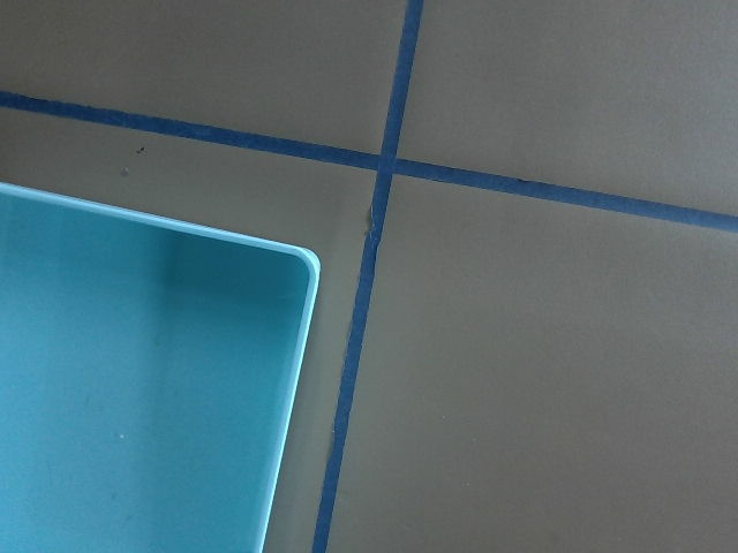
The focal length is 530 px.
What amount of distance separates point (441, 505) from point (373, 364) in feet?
0.364

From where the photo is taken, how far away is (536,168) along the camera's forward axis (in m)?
0.348

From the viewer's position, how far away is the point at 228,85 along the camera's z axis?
346 mm

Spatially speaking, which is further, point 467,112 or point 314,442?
point 314,442

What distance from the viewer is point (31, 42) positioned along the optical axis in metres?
0.345

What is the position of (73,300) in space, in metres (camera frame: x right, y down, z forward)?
(-0.200, 0.017, 0.359)

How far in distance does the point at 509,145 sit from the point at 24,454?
39.2cm

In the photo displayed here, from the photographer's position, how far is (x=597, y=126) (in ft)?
1.132

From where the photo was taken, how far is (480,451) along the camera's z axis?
368 millimetres

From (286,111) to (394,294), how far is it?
0.458 feet

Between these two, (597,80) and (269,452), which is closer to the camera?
(597,80)

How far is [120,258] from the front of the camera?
356 millimetres

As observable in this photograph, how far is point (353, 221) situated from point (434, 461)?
0.174 m

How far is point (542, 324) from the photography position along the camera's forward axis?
35.9cm

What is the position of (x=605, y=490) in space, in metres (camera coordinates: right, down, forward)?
(0.163, 0.150, 0.370)

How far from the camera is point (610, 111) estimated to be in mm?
344

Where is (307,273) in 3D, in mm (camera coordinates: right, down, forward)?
(-42, -1, 356)

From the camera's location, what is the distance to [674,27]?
0.339 metres

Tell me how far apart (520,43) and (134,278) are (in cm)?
29.6

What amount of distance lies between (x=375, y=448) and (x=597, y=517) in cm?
16.3

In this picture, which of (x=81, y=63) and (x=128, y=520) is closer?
(x=81, y=63)
